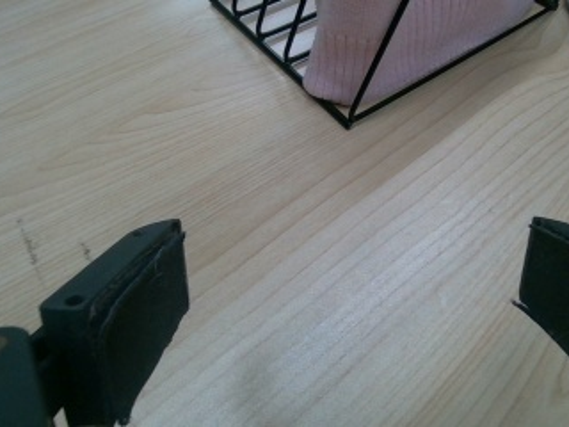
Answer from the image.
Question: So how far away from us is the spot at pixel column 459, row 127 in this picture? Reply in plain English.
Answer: The camera is separated from the spot at pixel column 459, row 127 by 20.5 centimetres.

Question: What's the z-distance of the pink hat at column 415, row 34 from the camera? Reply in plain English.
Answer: The depth of the pink hat at column 415, row 34 is 19.6 centimetres.

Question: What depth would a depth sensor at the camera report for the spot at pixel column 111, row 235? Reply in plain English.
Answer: The depth of the spot at pixel column 111, row 235 is 18.5 centimetres.

